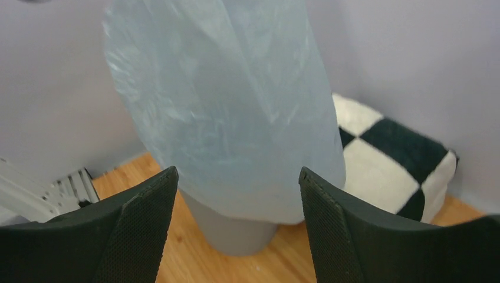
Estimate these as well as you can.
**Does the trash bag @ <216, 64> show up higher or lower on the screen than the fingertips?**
The trash bag @ <216, 64> is higher in the photo.

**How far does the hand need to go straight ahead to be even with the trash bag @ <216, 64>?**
Along the tool axis, the trash bag @ <216, 64> sits beyond the tool tip by 10.4 centimetres.

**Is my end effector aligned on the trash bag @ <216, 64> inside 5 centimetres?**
Yes.

